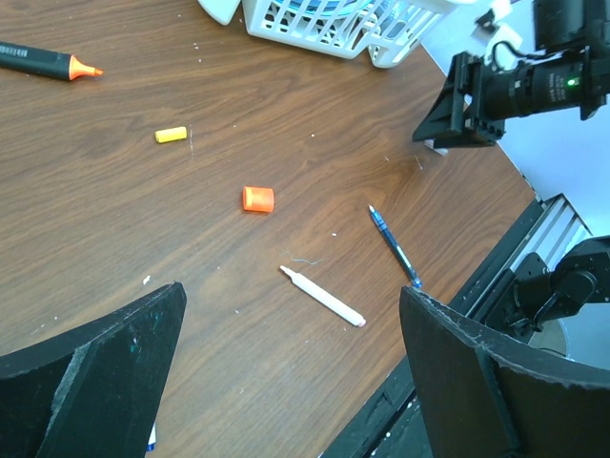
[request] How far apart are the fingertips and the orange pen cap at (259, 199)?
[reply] 27 cm
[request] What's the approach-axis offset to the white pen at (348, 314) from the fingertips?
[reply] 12 cm
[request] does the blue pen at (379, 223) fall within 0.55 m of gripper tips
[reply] yes
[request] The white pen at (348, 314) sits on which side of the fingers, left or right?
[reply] right
